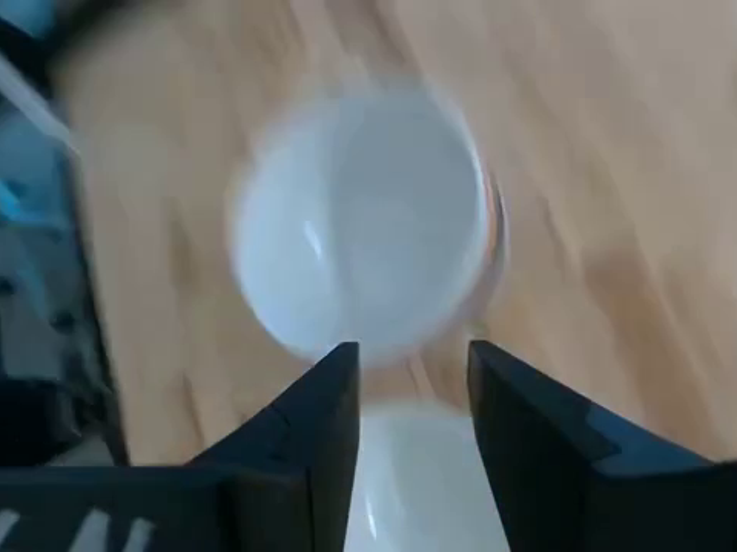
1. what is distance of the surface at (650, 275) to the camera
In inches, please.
Around 13.1 inches.
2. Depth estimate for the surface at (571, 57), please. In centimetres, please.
Roughly 37.4 centimetres.
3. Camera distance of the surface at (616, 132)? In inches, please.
13.9 inches from the camera.
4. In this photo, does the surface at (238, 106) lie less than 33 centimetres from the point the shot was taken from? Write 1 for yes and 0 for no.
0
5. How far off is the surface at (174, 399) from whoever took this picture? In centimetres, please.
That's 48.1 centimetres.
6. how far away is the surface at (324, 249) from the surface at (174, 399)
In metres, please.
Around 0.278 metres, point to point.
